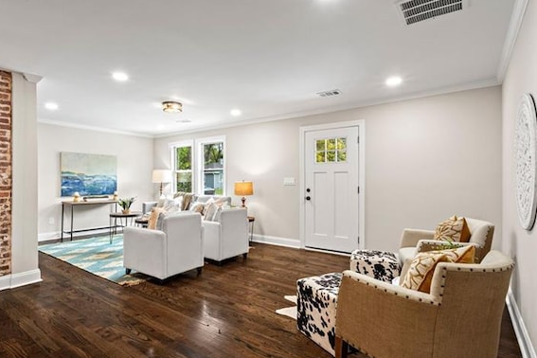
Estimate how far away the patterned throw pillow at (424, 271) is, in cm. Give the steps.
Opposite edges: (439, 250), (412, 290)
True span ≈ 25.0 cm
Span in pixels = sqrt((439 - 412)^2 + (290 - 250)^2) = 48 px
Focal length ≈ 310 px
Depth = focal length * true span / span in pixels = 310 * 25.0 / 48 = 161.5 cm
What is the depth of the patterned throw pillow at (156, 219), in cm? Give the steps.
Opposite edges: (160, 207), (149, 229)
True span ≈ 29.5 cm
Span in pixels = sqrt((160 - 149)^2 + (229 - 207)^2) = 25 px
Depth = focal length * true span / span in pixels = 310 * 29.5 / 25 = 365.8 cm
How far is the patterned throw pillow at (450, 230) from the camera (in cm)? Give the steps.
Opposite edges: (434, 233), (471, 233)
True span ≈ 35.0 cm
Span in pixels = 471 - 434 = 37 px
Depth = focal length * true span / span in pixels = 310 * 35.0 / 37 = 293.2 cm
